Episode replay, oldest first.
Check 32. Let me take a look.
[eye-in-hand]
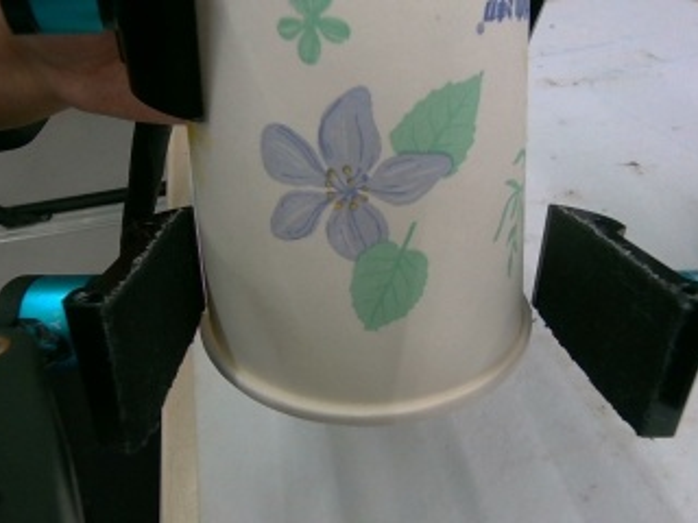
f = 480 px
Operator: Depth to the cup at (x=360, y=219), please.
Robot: About 7.6 cm.
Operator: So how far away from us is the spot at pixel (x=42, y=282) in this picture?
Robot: Looks like 8.4 cm.
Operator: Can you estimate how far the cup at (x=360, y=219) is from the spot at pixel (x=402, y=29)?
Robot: 2.8 cm or so.
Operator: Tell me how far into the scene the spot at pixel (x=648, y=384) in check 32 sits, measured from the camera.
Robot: The camera is 7.9 cm from the spot at pixel (x=648, y=384) in check 32.
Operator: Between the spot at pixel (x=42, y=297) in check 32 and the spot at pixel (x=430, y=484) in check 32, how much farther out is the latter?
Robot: Just about 7.7 cm.
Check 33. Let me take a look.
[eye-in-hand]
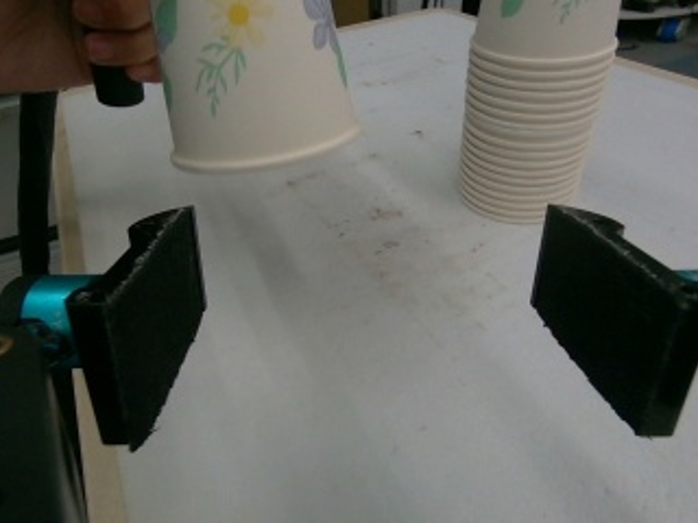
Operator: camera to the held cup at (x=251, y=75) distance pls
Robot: Maybe 13.7 cm.
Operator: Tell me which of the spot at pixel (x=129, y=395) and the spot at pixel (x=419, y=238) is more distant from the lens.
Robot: My answer is the spot at pixel (x=419, y=238).
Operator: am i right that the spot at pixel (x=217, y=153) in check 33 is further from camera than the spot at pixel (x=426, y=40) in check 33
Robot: No.
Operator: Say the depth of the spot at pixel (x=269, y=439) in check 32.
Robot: That's 17.2 cm.
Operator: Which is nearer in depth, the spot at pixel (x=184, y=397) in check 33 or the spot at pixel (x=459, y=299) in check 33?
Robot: Closer: the spot at pixel (x=184, y=397) in check 33
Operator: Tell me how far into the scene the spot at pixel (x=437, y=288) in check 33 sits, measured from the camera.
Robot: Estimated at 24.7 cm.
